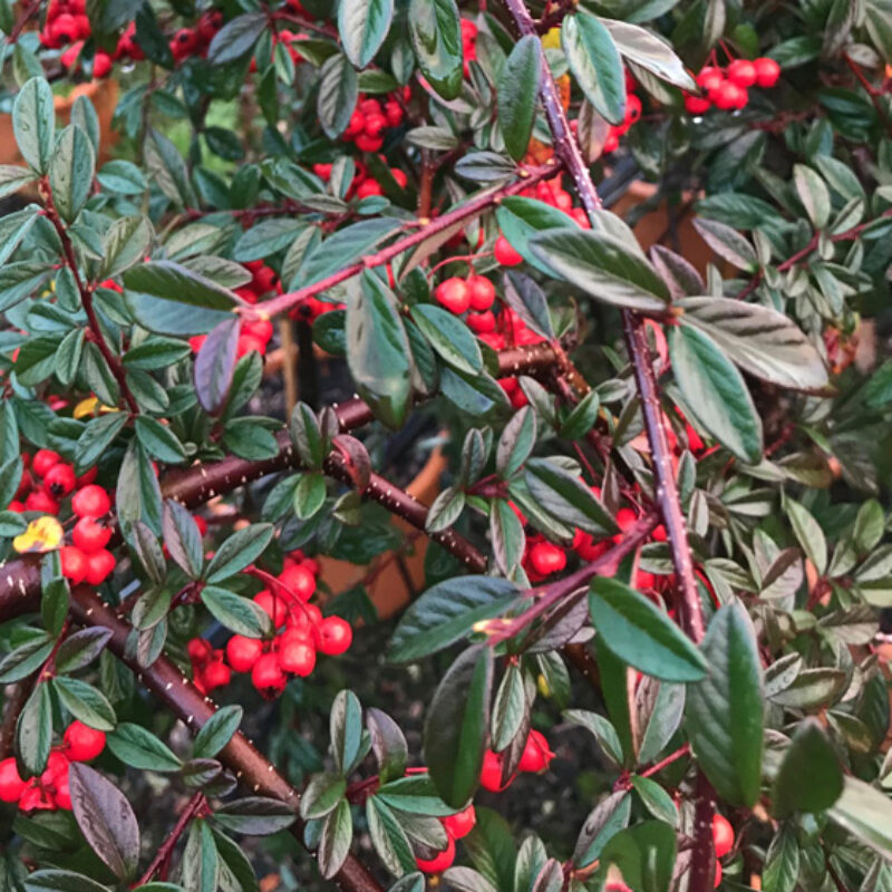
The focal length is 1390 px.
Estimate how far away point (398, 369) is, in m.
0.327
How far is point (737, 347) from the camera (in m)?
0.330
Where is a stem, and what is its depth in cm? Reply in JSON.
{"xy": [401, 244], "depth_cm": 34.7}
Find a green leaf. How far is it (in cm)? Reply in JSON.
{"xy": [729, 707], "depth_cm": 30.3}
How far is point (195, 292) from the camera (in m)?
0.331
